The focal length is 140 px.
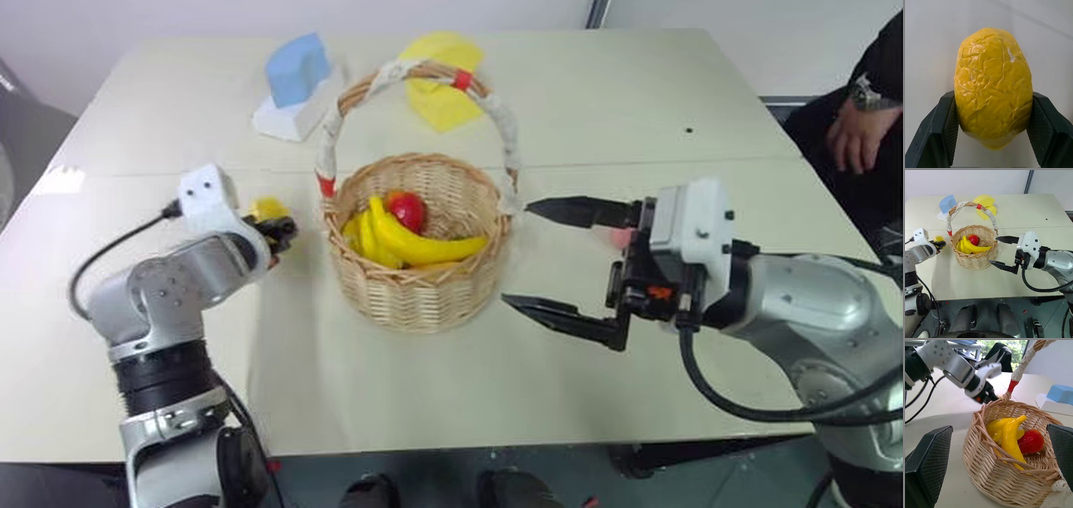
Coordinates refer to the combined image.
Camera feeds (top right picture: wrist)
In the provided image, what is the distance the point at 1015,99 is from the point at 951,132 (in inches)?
1.44

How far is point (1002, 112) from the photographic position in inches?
2.73

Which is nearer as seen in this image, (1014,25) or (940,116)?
(940,116)

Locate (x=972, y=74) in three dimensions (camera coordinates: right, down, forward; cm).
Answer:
(-0.9, -0.5, 7.2)

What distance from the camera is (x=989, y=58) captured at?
0.073 metres

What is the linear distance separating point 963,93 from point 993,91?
0.016 meters

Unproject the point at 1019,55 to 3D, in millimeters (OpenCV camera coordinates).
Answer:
(17, -16, 82)

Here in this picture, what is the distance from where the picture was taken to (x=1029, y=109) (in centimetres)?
7.7

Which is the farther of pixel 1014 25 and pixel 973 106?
pixel 1014 25

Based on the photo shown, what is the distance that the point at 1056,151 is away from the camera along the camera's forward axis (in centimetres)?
6.6

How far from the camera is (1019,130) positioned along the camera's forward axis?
0.077 m

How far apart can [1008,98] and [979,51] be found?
0.029 meters

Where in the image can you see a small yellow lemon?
[994, 87]

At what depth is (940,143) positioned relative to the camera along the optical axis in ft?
0.201

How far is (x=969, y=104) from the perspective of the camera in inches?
2.76

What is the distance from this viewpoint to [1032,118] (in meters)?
0.081

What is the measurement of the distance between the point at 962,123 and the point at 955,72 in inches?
1.18
